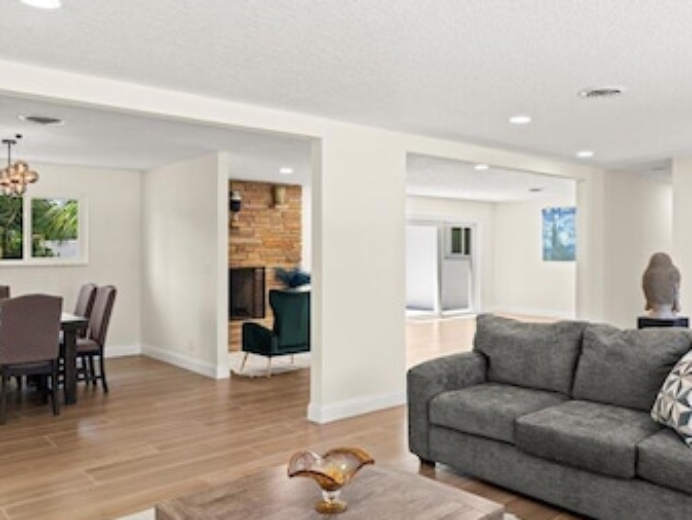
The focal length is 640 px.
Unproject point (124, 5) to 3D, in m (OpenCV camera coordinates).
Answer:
(-0.90, -1.03, 2.70)

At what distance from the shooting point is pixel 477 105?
440 cm

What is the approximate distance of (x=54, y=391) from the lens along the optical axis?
5.12 meters

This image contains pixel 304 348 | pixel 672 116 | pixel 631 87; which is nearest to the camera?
pixel 631 87

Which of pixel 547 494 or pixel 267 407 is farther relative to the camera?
pixel 267 407

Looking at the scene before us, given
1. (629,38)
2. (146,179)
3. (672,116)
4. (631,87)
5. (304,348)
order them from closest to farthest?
(629,38), (631,87), (672,116), (304,348), (146,179)

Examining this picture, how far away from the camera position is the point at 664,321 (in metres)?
4.38

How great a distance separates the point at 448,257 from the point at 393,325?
6.81m

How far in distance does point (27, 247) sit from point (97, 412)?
2.98 metres

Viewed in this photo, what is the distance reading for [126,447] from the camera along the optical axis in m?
4.30

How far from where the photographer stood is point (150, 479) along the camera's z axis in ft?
12.1

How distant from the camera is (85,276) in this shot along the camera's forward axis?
7.75m

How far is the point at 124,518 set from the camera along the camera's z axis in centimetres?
313

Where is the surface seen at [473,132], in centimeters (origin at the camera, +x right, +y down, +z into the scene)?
(108, -106, 539)

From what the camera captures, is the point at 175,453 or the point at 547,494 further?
the point at 175,453

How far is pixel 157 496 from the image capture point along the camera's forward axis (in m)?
3.42

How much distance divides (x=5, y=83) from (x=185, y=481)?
2.34 metres

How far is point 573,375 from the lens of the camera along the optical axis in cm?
353

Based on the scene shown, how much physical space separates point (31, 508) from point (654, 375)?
3226mm

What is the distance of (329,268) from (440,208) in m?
7.06

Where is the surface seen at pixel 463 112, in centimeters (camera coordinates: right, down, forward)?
(85, -105, 459)

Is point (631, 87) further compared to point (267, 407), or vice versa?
point (267, 407)

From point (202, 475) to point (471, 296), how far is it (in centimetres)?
934
